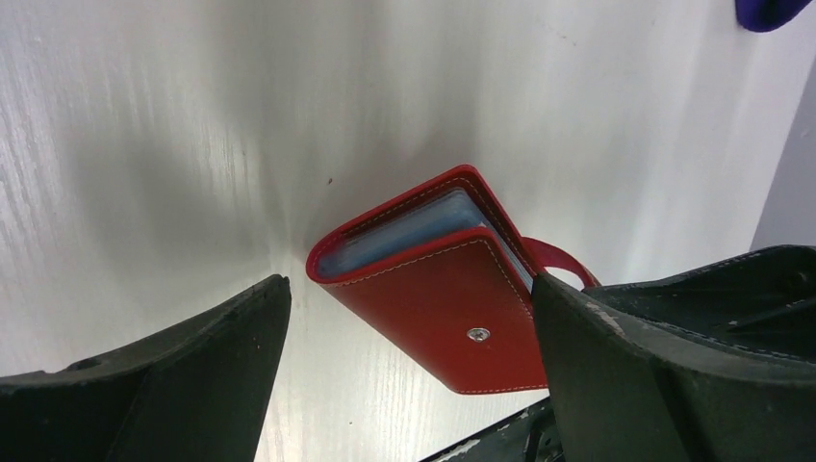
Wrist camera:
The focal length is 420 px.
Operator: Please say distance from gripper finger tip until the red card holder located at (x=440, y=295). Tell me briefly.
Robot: Something like 1.2 cm.
